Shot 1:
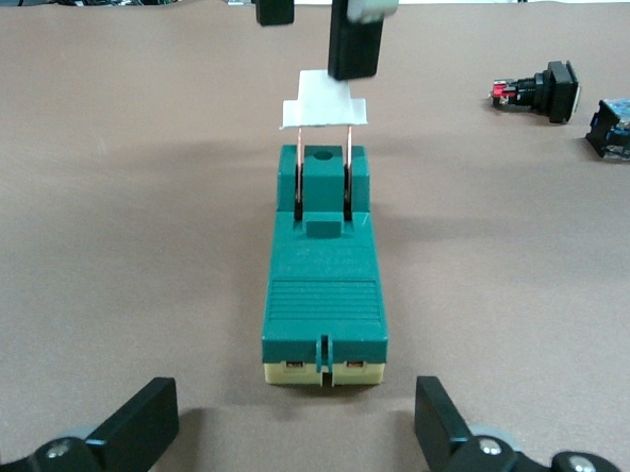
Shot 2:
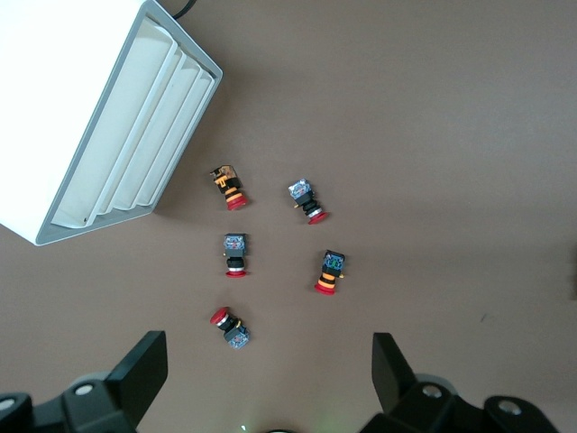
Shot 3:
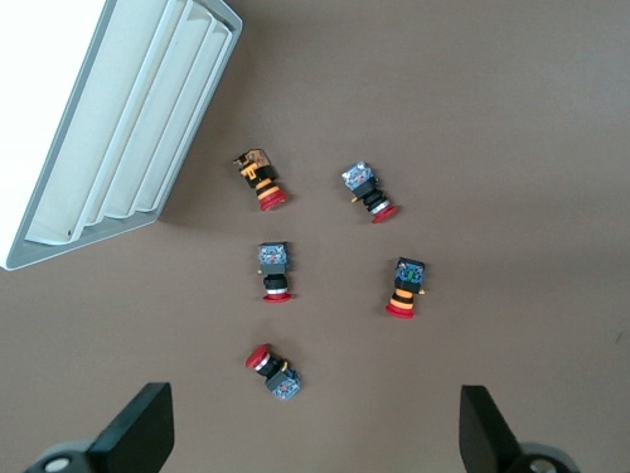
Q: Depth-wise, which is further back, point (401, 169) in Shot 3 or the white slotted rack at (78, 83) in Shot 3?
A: point (401, 169) in Shot 3
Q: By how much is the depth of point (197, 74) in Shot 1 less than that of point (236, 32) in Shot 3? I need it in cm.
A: 19.7
